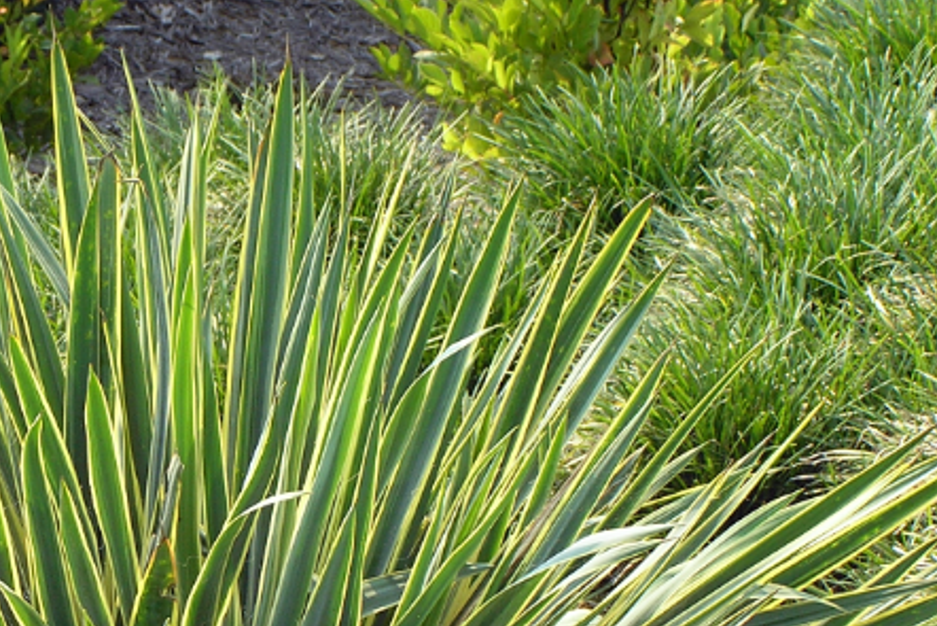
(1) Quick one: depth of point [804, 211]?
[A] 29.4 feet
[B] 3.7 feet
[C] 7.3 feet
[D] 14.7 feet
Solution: C
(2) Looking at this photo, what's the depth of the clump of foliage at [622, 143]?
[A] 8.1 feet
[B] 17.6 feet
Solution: A
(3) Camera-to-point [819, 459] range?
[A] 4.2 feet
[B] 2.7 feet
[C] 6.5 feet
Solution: C
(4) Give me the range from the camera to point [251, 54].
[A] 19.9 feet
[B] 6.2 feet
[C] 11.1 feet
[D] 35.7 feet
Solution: C
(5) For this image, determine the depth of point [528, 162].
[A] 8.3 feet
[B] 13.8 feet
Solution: A
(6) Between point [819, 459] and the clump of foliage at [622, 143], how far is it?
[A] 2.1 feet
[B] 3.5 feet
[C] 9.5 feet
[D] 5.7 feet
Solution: A
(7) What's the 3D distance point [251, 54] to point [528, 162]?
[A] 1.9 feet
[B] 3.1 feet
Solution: B
